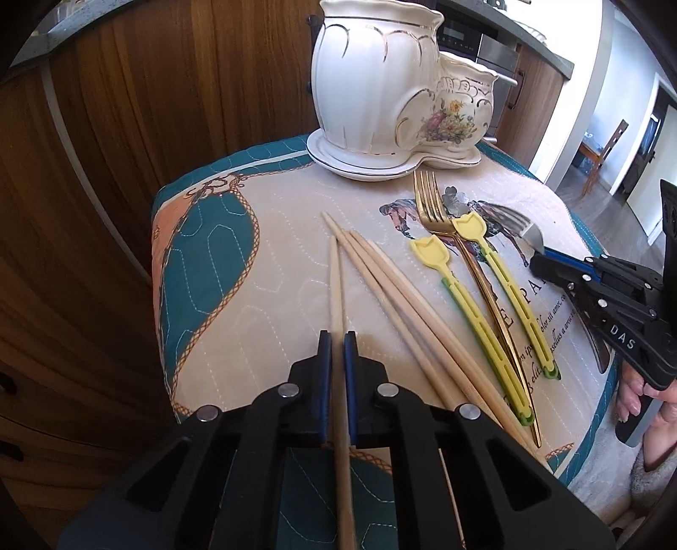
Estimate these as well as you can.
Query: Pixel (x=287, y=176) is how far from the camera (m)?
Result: 0.204 m
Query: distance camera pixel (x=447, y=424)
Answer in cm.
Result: 6.5 cm
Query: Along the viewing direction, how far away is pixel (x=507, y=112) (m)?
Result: 0.565 m
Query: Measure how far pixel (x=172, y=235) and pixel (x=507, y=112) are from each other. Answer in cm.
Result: 92.0 cm
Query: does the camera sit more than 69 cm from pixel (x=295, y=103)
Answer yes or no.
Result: no
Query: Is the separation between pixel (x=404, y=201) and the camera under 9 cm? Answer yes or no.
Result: no
